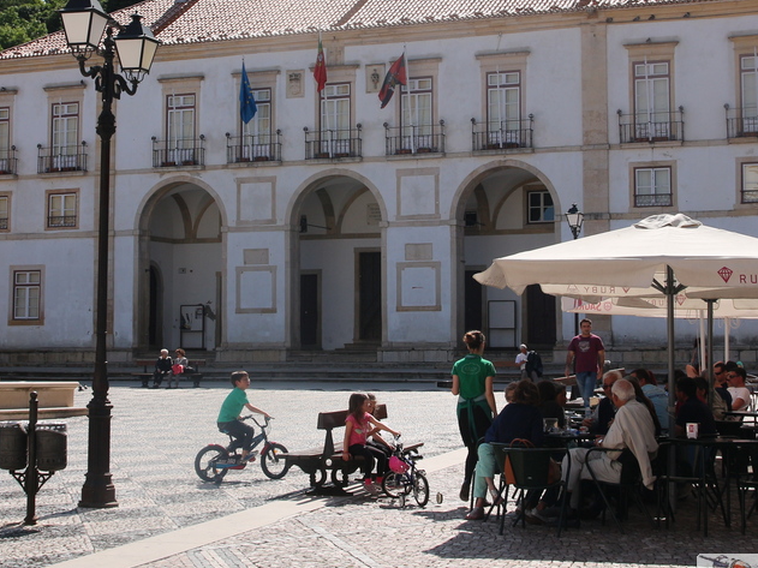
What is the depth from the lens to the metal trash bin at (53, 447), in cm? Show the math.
Opposite edges: (51, 422), (51, 471)
Real size parallel to the image plane: about 37.8 cm
Size in pixels = 471 - 422 = 49 px
Focal length: about 1370 px
Distance from the camera = focal length * real size / size in pixels = 1370 * 37.8 / 49 = 1056.9 cm
